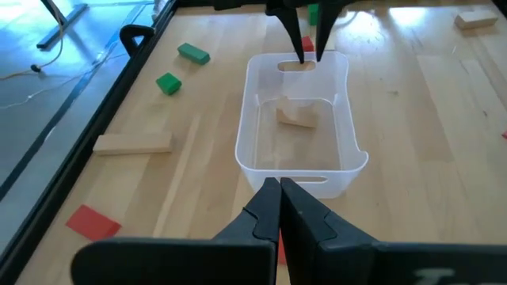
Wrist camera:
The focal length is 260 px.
The red block located at column 90, row 224 fixed: must the gripper move left to align with it?
yes
Which horizontal side of the robot's hand does the light-wood block located at column 113, row 143 occupy in the photo?
left
The direction from the light-wood block located at column 113, row 143 to the red block located at column 90, row 224 in the image: down or up?
down
